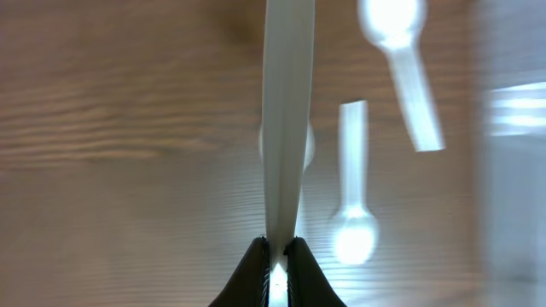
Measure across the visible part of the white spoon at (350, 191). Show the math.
Real size ~ 16.9 cm
Edges: (342, 105), (358, 264)
Apparent size = sqrt((358 - 342)**2 + (264 - 105)**2) = 160 px
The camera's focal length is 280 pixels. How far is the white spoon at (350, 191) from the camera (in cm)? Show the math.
Depth = focal length * real size / apparent size = 280 * 16.9 / 160 = 29.6 cm
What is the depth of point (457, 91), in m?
0.26
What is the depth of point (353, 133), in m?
0.27
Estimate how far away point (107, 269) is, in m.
0.30
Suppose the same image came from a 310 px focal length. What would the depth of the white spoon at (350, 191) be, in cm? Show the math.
Depth = focal length * real size / apparent size = 310 * 16.9 / 160 = 32.7 cm
